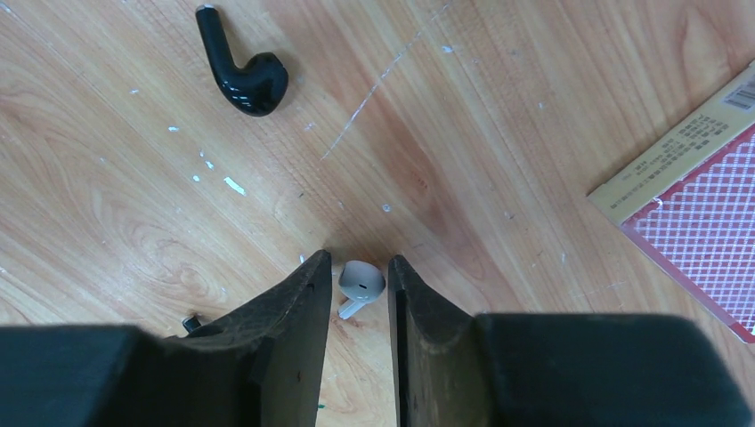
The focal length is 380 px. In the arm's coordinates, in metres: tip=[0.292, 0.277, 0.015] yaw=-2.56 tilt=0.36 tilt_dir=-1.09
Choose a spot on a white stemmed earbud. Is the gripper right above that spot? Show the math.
White stemmed earbud: pixel (360, 280)
Spot straight below the gripper: (358, 257)
Error right in the picture ≈ 0.000 m
Error up in the picture ≈ -0.007 m
Picture right, in the arm's axes = (cos(yaw), sin(yaw)) = (cos(-2.56), sin(-2.56)) = (-0.836, -0.549)
Picture up, in the arm's axes = (-sin(yaw), cos(yaw)) = (0.549, -0.836)
Move = error right × picture right + error up × picture up = 0.000 × (-0.836, -0.549) + (-0.007) × (0.549, -0.836) = (-0.004, 0.006) m
New position = tip + move = (0.292, 0.277) + (-0.004, 0.006) = (0.288, 0.283) m
Distance to move = √((-0.004)² + 0.006²) = 0.007 m
Lined up (within 0.02 m)? 0.007 < 0.02, so yes
